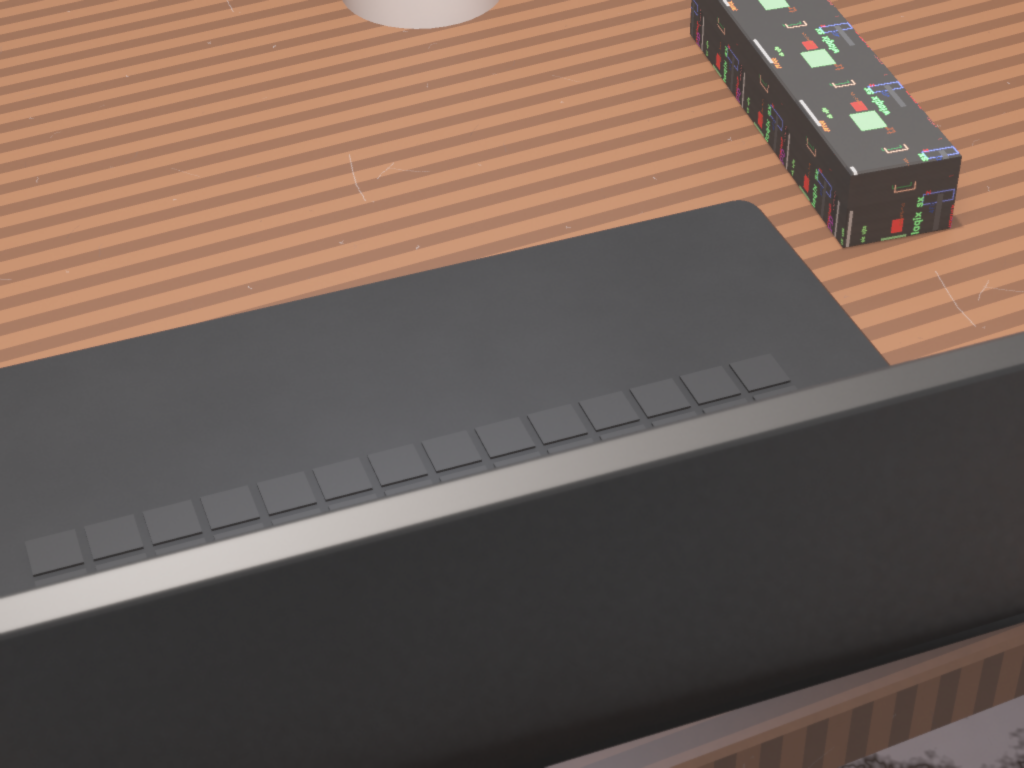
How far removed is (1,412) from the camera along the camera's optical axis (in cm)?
66.2

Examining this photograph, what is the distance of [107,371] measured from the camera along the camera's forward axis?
2.227ft

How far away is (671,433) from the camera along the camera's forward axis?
14.31 inches

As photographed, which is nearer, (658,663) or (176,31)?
(658,663)

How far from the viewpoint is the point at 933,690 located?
1.920ft

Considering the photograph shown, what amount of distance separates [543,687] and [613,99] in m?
0.413

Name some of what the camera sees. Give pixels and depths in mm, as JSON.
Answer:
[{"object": "laptop", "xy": [506, 559], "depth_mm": 380}]

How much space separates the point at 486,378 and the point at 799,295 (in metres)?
0.124

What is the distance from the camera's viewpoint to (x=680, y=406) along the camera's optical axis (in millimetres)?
658

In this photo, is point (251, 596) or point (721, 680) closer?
point (251, 596)

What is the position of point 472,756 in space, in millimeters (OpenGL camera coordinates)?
(-11, -101, -518)

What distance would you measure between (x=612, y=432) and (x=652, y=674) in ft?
0.514

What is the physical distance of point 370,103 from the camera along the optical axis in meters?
0.838

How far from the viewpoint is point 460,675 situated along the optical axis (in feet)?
1.455

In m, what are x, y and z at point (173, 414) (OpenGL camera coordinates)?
(-0.116, -0.010, -0.660)

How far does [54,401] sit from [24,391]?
0.51 inches

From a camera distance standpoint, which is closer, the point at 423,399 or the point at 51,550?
the point at 51,550

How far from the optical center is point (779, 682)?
1.844ft
